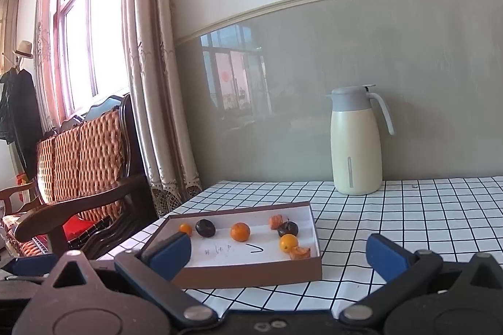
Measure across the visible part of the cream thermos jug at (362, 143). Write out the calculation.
True size ~ 27.3 cm
Endpoints: (360, 85), (365, 195)
Size in the image = sqrt((365 - 360)**2 + (195 - 85)**2) = 110 px
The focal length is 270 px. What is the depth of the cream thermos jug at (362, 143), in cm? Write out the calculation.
Distance from the camera = focal length * true size / size in the image = 270 * 27.3 / 110 = 67.0 cm
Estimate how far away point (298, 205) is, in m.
0.580
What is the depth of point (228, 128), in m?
0.913
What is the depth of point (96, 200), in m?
0.763
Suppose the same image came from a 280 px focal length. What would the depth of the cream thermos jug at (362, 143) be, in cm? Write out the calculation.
Distance from the camera = focal length * true size / size in the image = 280 * 27.3 / 110 = 69.5 cm
